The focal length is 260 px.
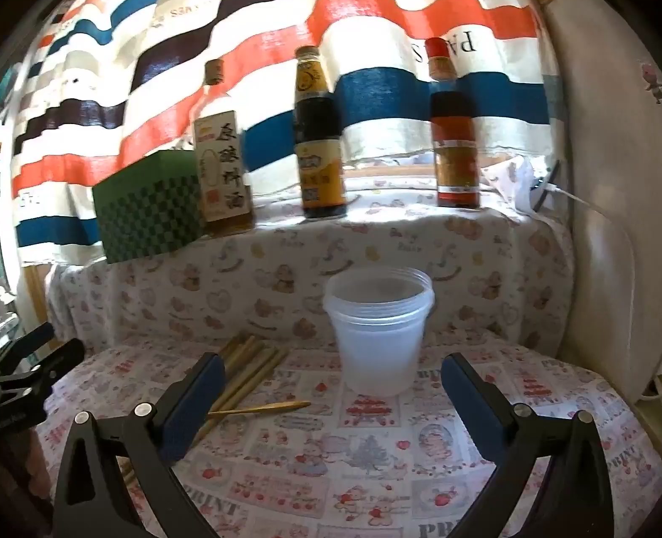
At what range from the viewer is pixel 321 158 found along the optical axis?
289mm

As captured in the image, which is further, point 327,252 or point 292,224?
point 292,224

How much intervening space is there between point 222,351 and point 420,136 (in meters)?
0.372

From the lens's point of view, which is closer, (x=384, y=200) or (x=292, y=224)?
(x=292, y=224)

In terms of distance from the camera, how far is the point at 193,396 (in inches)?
2.83

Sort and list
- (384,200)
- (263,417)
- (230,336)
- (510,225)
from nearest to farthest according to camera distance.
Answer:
(263,417) < (510,225) < (230,336) < (384,200)

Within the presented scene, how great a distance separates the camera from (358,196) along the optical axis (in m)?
0.376

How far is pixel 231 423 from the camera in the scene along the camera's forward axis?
19.7cm

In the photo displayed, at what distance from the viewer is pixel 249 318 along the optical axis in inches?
12.82

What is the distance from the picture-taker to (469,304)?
0.965 ft

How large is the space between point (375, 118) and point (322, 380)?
28.1 cm

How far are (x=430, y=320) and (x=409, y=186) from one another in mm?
206

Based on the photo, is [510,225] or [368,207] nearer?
[510,225]

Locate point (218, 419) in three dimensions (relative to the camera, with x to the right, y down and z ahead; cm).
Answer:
(-10.8, 14.3, 20.1)

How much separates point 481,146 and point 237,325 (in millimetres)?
403

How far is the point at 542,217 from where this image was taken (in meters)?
0.243

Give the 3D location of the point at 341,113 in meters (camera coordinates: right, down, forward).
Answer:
(0.011, -0.182, 0.263)

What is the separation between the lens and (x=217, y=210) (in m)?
0.301

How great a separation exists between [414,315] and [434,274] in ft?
0.380

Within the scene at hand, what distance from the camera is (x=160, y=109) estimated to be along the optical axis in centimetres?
30.2

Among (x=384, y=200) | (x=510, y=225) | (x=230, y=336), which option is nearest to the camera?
(x=510, y=225)

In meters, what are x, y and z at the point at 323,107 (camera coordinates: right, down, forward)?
(-0.009, -0.198, 0.273)

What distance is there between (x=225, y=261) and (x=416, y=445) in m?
0.286
